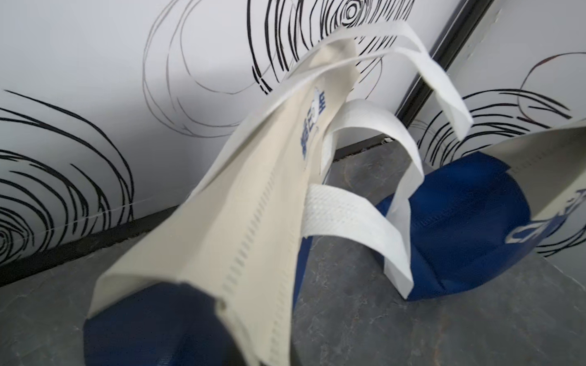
Quick one: the point at column 514, row 227 or the point at column 391, row 298, which is farther out from the camera?
(a) the point at column 391, row 298 (b) the point at column 514, row 227
Answer: a
the camera and the point at column 481, row 191 more than 0.5 meters apart?
(a) Yes (b) No
Answer: b
Distance of the point at column 24, row 26 from the lens?
(a) 0.174 meters (b) 0.091 meters
Answer: a
